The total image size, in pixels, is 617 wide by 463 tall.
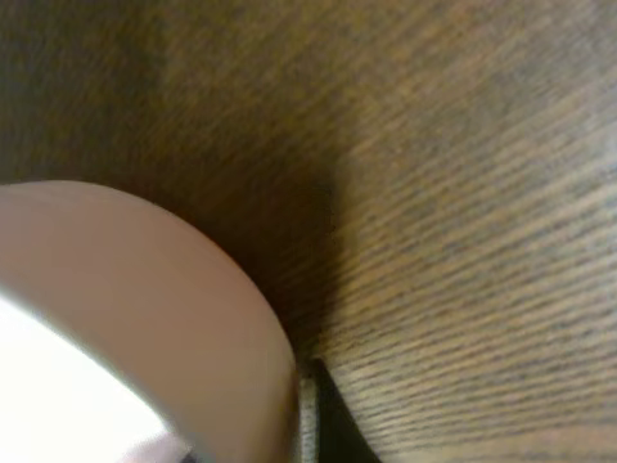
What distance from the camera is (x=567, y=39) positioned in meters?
0.062

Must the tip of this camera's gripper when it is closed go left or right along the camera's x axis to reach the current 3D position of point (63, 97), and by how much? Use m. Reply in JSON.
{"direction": "left", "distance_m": 0.045}

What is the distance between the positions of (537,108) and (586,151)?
10 mm

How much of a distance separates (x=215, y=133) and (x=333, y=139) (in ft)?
0.077

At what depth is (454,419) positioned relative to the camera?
99 mm

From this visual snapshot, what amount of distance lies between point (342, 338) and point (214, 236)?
1.47 inches

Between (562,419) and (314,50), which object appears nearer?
(314,50)

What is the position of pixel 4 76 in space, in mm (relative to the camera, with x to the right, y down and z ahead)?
(-68, -35, 87)

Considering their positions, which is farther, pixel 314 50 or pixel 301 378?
pixel 301 378

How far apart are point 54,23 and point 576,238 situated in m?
0.105

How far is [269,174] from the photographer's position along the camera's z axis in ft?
0.270

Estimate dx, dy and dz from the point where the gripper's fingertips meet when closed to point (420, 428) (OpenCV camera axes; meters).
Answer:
(0.035, 0.013, 0.008)

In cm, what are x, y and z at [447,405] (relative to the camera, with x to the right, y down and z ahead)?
(3.1, 3.9, 9.7)

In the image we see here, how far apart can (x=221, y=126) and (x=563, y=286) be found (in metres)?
0.070

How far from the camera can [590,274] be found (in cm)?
7.6

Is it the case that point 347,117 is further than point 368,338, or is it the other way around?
point 368,338

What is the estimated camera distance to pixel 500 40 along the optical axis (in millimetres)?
64

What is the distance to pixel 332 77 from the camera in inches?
2.82

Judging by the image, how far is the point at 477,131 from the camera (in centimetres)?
7.0

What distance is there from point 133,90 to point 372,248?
0.058 m

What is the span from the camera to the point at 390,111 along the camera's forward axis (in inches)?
2.83

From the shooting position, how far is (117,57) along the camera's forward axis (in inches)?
3.10

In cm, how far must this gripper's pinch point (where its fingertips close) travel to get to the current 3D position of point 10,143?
8.5

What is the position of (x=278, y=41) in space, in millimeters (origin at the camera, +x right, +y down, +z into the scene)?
(-5, -33, 71)
